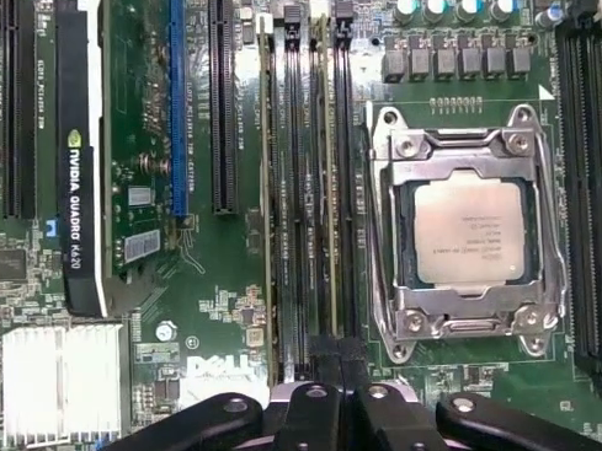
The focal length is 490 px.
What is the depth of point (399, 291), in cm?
19.1
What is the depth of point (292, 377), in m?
0.188
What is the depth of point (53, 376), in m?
0.182
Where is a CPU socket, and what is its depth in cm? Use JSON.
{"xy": [468, 229], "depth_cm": 19.2}
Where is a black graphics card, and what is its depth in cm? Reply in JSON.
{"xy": [81, 152], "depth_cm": 12.8}
